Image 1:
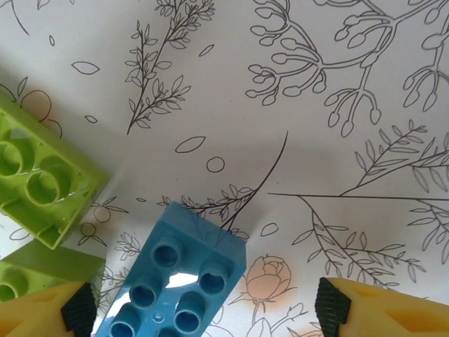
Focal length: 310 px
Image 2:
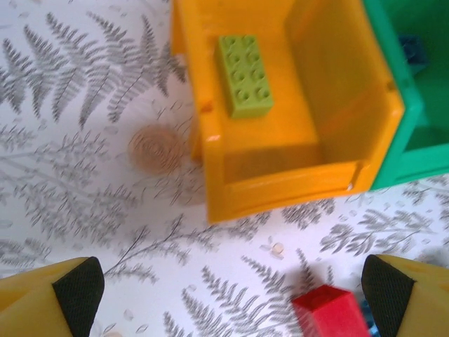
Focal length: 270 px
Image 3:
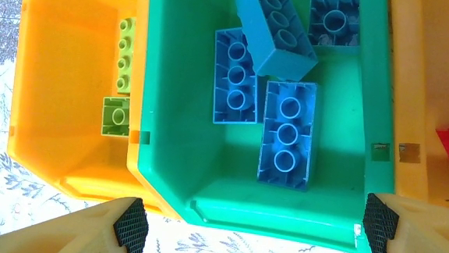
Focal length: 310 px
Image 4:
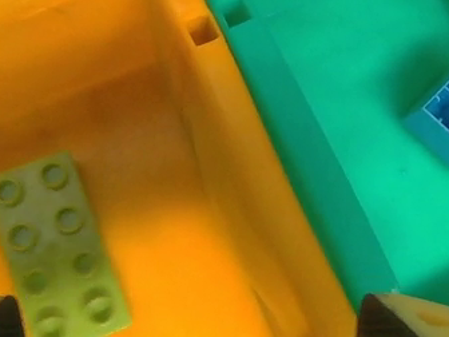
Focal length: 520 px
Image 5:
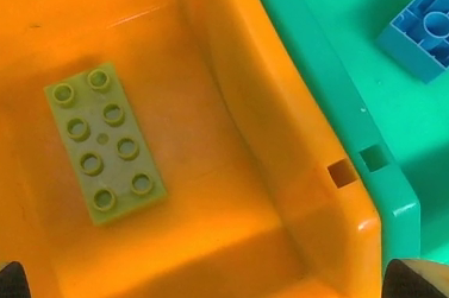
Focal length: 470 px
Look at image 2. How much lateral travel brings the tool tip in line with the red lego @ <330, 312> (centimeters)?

right: 6.3

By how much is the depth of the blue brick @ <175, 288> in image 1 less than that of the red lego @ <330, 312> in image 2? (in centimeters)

7.0

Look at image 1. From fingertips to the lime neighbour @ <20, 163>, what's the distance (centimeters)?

7.6

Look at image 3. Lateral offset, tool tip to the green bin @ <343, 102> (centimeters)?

right: 5.8

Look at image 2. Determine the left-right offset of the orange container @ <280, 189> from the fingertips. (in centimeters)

right: 3.2

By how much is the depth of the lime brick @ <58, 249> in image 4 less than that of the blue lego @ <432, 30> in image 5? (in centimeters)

3.7

